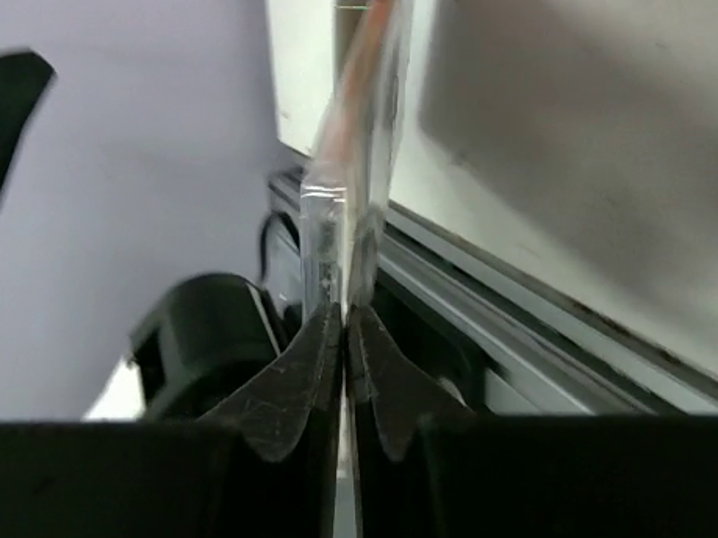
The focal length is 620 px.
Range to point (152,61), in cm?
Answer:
~56.3 cm
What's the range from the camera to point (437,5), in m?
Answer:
~0.272 m
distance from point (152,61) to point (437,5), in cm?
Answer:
~37.8 cm
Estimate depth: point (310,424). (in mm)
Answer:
~80 mm
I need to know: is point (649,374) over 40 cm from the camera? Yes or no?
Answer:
no
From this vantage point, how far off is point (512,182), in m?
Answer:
~0.248 m
